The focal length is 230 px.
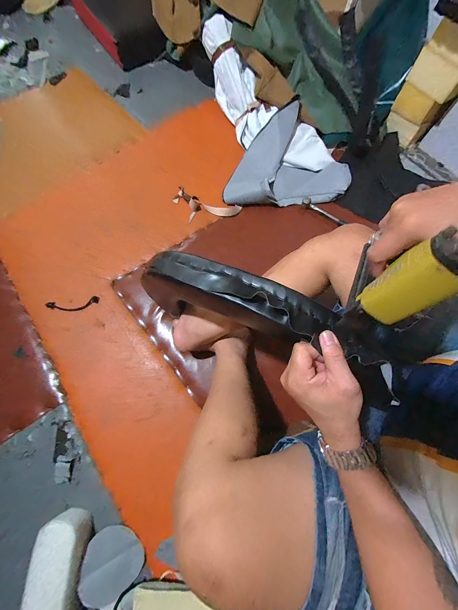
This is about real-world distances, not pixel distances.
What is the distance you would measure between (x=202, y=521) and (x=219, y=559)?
0.037 meters

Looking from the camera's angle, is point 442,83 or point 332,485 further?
point 442,83

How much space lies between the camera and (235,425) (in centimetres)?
38.1

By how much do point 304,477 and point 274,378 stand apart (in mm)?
320

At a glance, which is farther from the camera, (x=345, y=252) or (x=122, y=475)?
(x=122, y=475)

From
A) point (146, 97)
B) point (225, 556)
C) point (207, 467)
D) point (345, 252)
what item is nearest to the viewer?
point (225, 556)

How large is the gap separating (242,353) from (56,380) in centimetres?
52.7

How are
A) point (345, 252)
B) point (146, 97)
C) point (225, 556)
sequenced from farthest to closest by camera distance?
point (146, 97)
point (345, 252)
point (225, 556)

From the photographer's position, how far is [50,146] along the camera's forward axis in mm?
815

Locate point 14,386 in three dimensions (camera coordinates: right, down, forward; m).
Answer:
(-0.574, 0.218, 0.623)

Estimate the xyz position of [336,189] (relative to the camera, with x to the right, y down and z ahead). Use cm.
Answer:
(36.8, -39.7, 79.7)

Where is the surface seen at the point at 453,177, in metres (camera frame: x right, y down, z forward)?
(0.803, -0.454, 0.832)

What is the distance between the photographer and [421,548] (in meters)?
0.236

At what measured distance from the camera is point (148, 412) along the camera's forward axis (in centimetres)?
61.8

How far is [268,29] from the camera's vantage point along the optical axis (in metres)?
0.781

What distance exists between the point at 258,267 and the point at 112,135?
73.4 centimetres

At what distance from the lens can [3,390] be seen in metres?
0.615

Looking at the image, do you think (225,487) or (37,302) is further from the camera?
(37,302)

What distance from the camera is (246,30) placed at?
2.600 ft

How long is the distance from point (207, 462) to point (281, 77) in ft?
3.681

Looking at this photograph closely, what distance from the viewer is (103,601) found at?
0.505 m

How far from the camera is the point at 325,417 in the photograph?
0.273m

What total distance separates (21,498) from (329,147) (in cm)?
144.6
